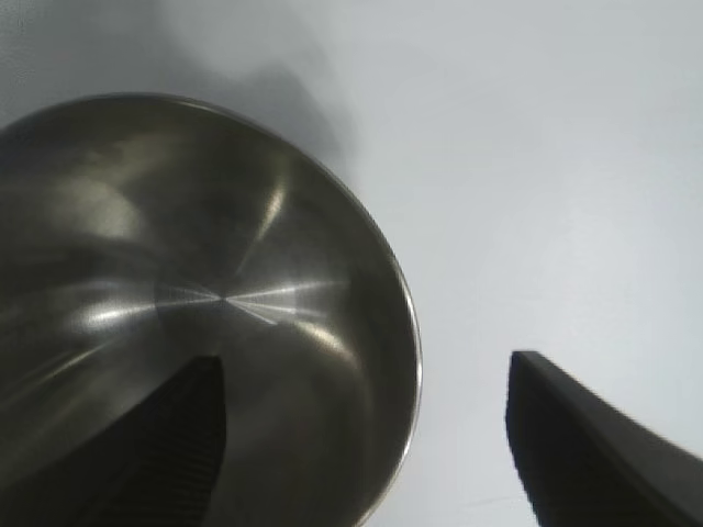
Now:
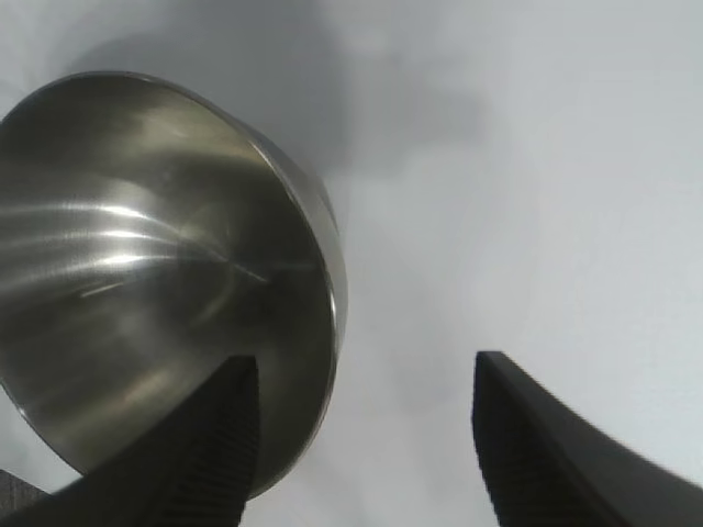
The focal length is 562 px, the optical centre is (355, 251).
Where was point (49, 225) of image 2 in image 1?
out of view
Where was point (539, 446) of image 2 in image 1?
on the gripper
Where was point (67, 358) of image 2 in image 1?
out of view
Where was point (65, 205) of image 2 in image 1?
out of view
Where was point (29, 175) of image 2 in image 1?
out of view
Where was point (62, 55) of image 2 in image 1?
out of view
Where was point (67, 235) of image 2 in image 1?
out of view
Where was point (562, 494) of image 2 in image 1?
on the gripper
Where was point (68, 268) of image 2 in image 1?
out of view
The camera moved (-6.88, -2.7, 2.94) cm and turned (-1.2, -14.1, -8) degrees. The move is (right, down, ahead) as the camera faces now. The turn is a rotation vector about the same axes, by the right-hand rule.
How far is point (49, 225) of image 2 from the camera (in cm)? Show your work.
Same point in image 1: out of view, so can't triangulate
Depth by eye ≈ 26.6 cm
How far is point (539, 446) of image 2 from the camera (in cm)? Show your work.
Same point in image 1: it moves with the camera, so can't triangulate
Depth by eye ≈ 8.4 cm
